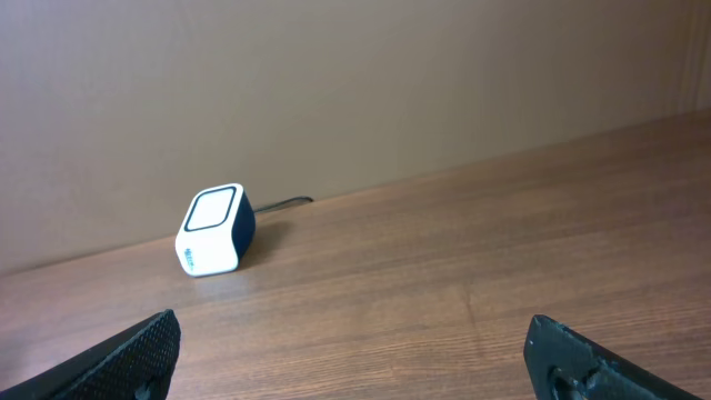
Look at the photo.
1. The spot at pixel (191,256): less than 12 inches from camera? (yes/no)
No.
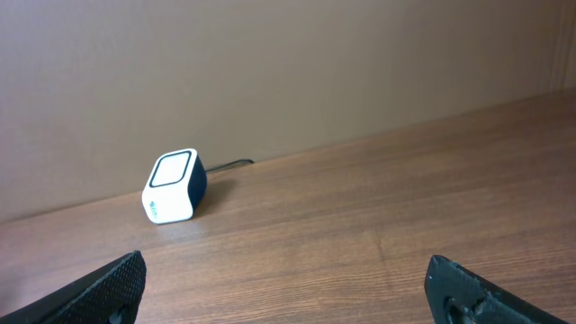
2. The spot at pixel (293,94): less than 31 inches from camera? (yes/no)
Yes.
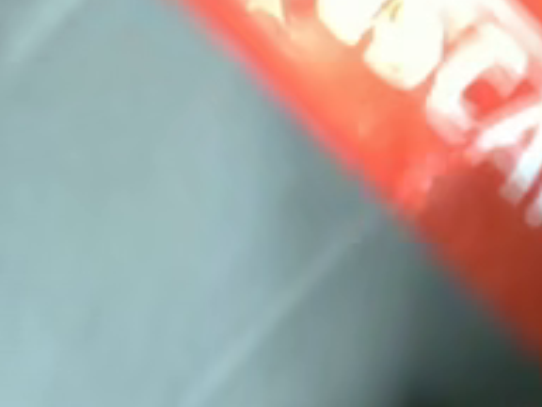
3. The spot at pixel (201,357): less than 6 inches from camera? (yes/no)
Yes.
